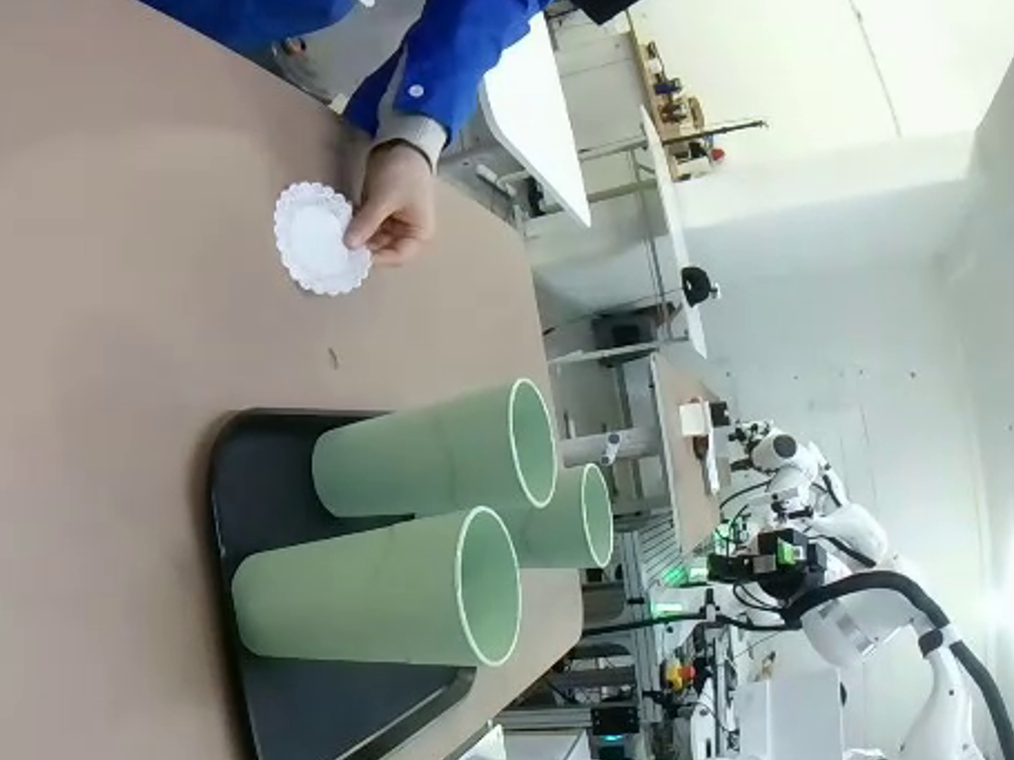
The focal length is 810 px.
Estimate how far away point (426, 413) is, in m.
0.534
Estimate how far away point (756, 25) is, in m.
4.486
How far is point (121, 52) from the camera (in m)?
0.430
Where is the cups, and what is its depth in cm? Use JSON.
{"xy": [377, 587], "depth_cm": 41.7}
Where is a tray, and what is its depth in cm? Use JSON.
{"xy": [342, 720], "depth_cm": 56.5}
